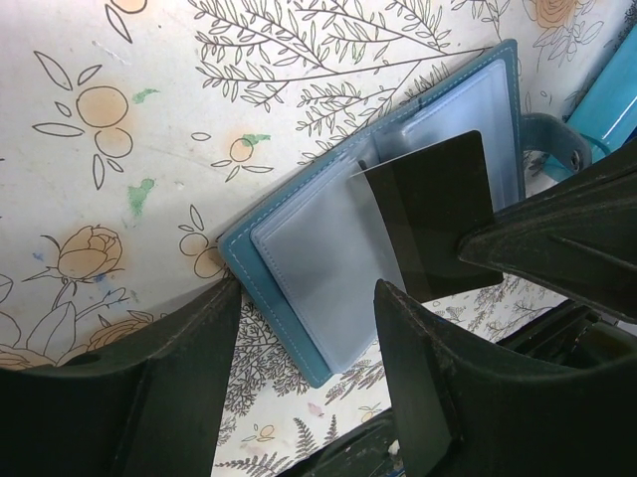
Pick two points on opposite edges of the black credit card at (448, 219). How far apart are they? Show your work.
Physical span ~ 4.4 cm
Edges: (391, 240), (491, 204)
Span in pixels = sqrt((491 - 391)**2 + (240 - 204)**2) = 106 px
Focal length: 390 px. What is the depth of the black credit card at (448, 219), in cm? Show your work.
Depth = focal length * physical span / span in pixels = 390 * 4.4 / 106 = 16.2 cm
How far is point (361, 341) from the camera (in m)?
0.190
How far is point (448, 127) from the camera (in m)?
0.164
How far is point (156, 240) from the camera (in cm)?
12.9
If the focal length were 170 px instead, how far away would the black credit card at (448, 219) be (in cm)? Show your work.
Depth = focal length * physical span / span in pixels = 170 * 4.4 / 106 = 7.1 cm
